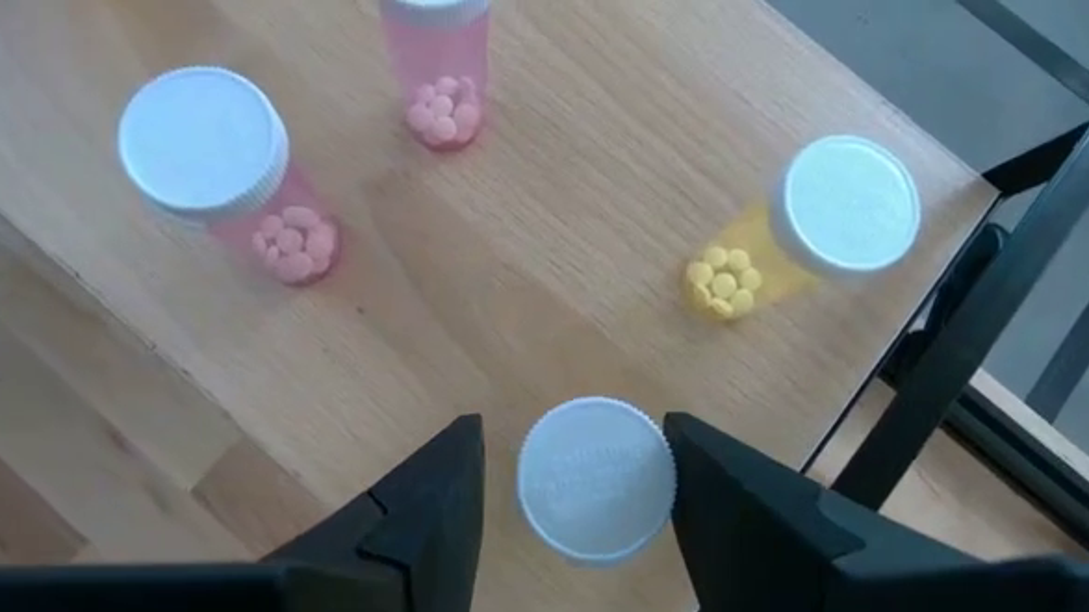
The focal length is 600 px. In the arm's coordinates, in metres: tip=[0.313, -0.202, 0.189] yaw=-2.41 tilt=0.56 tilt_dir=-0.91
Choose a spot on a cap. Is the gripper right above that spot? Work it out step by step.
Cap: at (594, 460)
Where the gripper would land: (584, 436)
Gap right in the image ≈ -0.001 m
Gap up in the image ≈ -0.004 m
Image right, in the arm's axes = (cos(yaw), sin(yaw)) = (cos(-2.41), sin(-2.41)) = (-0.744, -0.668)
Image up, in the arm's axes = (-sin(yaw), cos(yaw)) = (0.668, -0.744)
Move = gap right × image right + gap up × image up = -0.001 × (-0.744, -0.668) + (-0.004) × (0.668, -0.744) = (-0.002, 0.004) m
Goal = tip + move = (0.313, -0.202) + (-0.002, 0.004) = (0.311, -0.198) m
Length of the move = √((-0.002)² + 0.004²) = 0.004 m
Lined up (within 0.02 m)? 0.004 < 0.02, so yes
